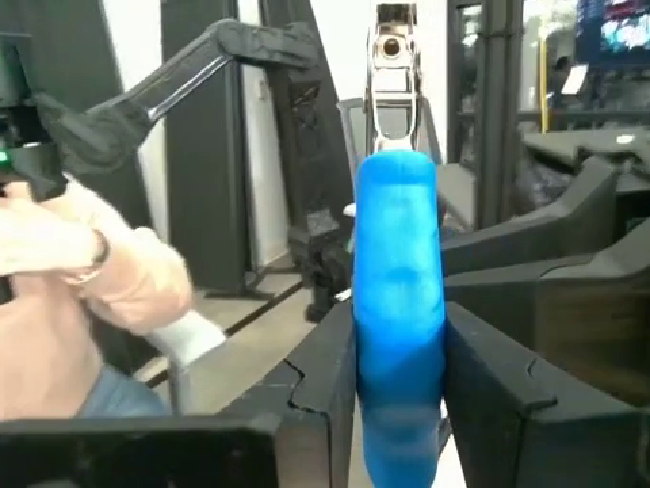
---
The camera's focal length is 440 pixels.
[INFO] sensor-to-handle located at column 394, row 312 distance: 9.1 centimeters
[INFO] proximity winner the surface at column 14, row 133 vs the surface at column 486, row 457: The surface at column 486, row 457
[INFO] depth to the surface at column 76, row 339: 77.9 centimeters
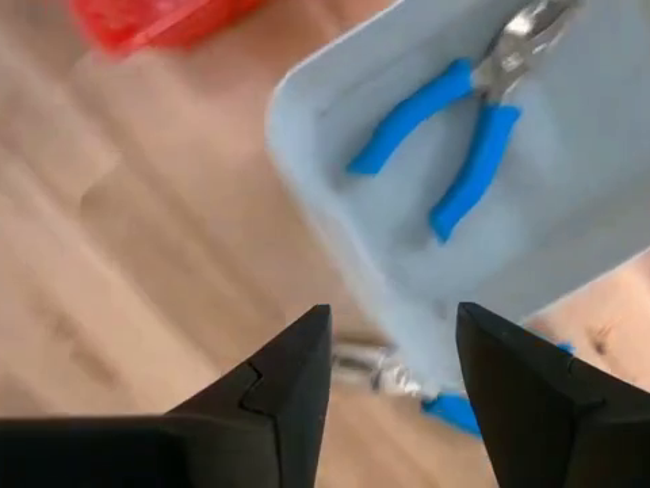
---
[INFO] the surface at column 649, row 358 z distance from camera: 24.0 centimeters
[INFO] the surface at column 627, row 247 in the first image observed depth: 11.9 centimeters
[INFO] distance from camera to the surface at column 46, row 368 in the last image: 25.9 centimeters
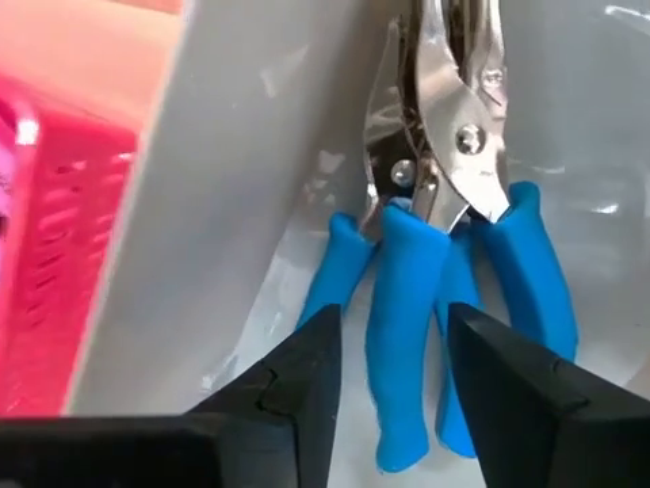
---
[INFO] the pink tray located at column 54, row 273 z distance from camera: 12.9 centimeters
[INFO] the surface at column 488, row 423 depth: 7.8 centimeters
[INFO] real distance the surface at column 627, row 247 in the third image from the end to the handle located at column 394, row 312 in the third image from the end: 8.0 centimeters
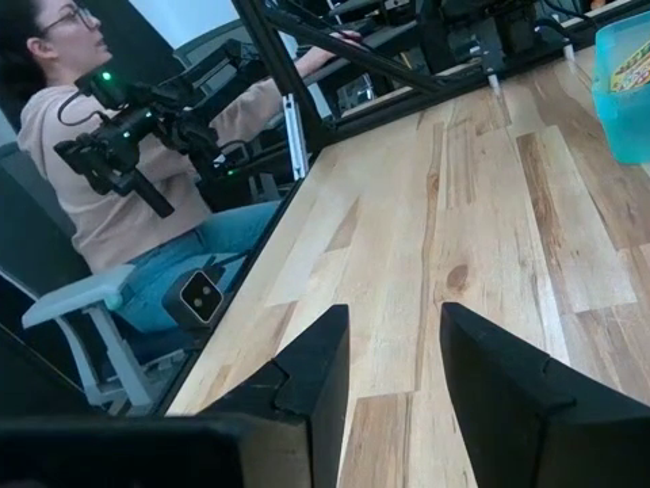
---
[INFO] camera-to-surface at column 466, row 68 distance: 70.1 centimeters
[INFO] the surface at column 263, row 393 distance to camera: 6.3 centimeters
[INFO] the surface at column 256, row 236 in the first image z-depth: 296.7 centimeters
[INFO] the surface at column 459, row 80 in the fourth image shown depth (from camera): 67.3 centimeters
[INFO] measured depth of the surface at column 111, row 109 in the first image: 51.7 centimeters
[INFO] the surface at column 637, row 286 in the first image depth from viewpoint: 11.4 centimeters
